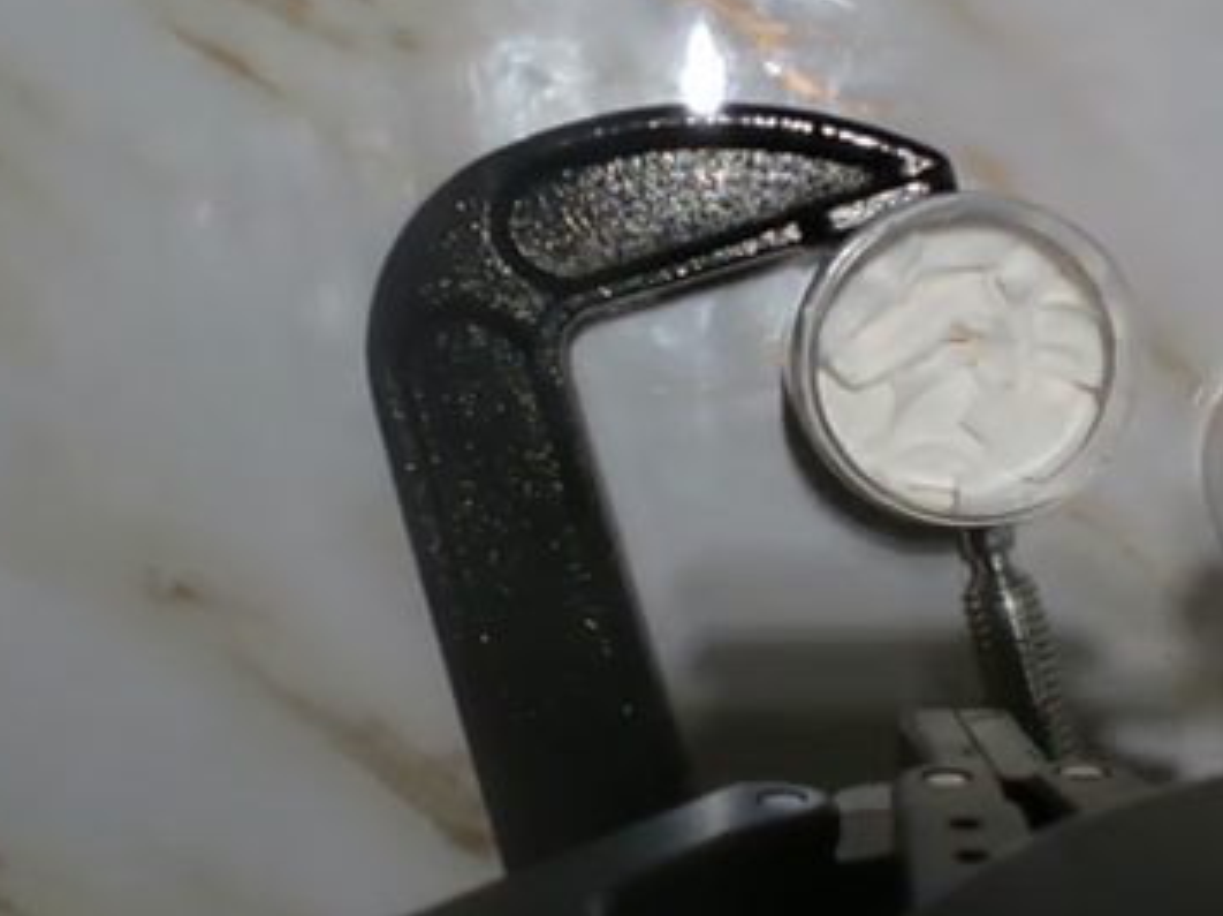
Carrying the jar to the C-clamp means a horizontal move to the left in the frame.
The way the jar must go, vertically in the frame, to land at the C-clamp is down.
